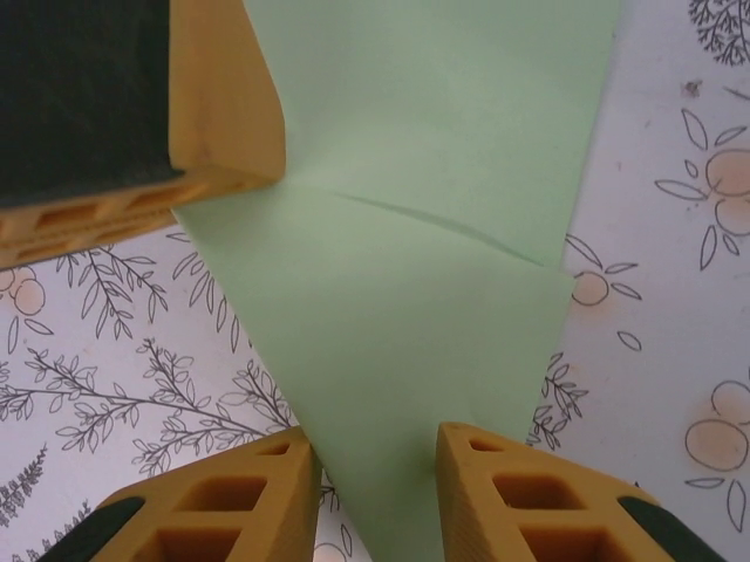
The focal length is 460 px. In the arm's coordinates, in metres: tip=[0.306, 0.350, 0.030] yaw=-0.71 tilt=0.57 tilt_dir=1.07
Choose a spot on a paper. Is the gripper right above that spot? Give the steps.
Paper: at (394, 327)
Spot straight below the gripper: (385, 434)
Gap right in the picture ≈ 0.002 m
Gap up in the picture ≈ 0.024 m
Picture right, in the arm's axes = (cos(yaw), sin(yaw)) = (cos(-0.71), sin(-0.71)) = (0.758, -0.652)
Picture up, in the arm's axes = (-sin(yaw), cos(yaw)) = (0.652, 0.758)
Move = gap right * picture right + gap up * picture up = 0.002 * (0.758, -0.652) + 0.024 * (0.652, 0.758) = (0.017, 0.017) m
Goal = tip + move = (0.306, 0.350) + (0.017, 0.017) = (0.323, 0.367) m
Distance to move = sqrt(0.017^2 + 0.017^2) = 0.024 m
Lined up (within 0.02 m)? 0.024 >= 0.02, so no
